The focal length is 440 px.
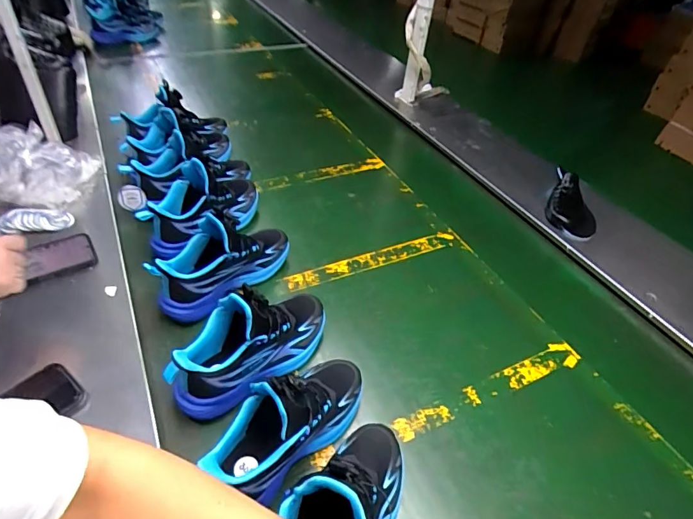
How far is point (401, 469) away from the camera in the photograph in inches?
20.01

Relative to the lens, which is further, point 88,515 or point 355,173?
point 355,173

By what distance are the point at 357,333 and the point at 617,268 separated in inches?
20.67

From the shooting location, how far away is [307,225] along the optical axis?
34.40 inches

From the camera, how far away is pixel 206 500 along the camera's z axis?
30.3 cm

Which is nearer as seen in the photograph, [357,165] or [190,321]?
[190,321]

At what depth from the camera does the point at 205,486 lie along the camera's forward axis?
30.9cm

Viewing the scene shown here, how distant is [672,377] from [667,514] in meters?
0.24

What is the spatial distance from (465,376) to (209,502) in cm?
44.2

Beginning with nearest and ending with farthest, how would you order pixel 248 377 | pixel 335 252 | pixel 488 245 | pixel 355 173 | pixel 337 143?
pixel 248 377 → pixel 335 252 → pixel 488 245 → pixel 355 173 → pixel 337 143

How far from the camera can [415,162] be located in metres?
1.15

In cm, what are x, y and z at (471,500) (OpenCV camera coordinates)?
(14.7, 28.5, 52.8)

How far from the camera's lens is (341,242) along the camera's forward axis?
33.05 inches

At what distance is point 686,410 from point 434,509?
18.20 inches

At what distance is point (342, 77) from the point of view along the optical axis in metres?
1.42

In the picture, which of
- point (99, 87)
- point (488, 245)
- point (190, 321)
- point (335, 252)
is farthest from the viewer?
point (99, 87)

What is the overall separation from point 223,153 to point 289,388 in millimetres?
671

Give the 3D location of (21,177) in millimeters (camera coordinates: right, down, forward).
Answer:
(-604, -153, 788)

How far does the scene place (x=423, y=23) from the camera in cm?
116.0

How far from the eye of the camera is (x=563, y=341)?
716 millimetres

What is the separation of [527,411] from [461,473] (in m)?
0.14

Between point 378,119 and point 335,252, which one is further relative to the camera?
point 378,119

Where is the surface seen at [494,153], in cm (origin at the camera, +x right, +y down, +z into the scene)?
(37.7, -27.2, 111.8)
